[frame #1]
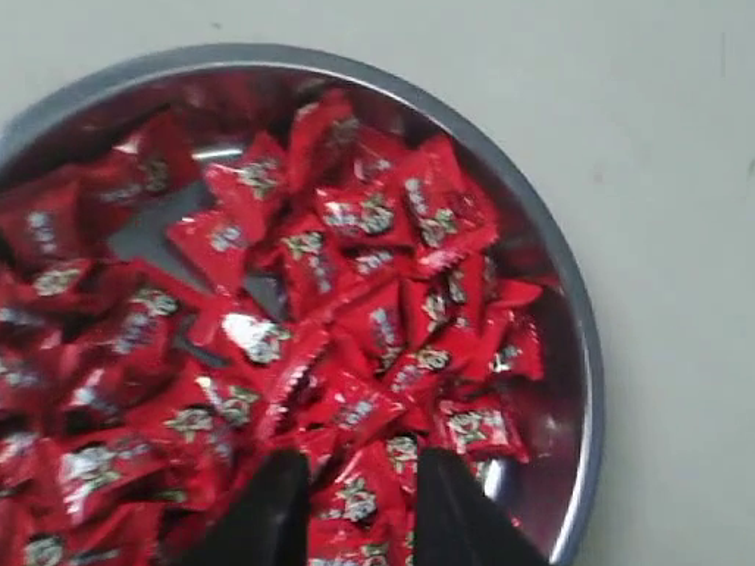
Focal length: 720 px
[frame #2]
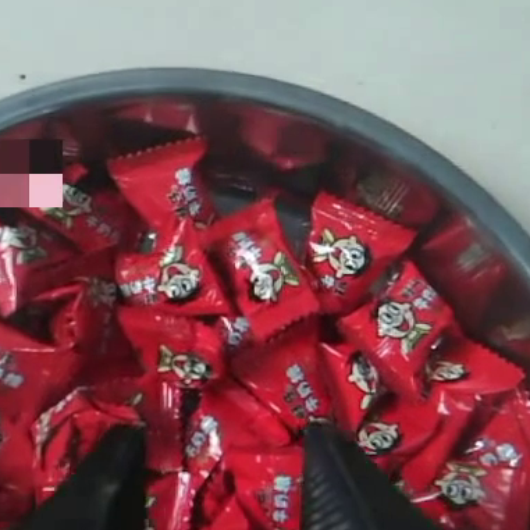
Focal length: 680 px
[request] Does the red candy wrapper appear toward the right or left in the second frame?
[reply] right
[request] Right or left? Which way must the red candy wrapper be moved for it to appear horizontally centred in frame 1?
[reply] right
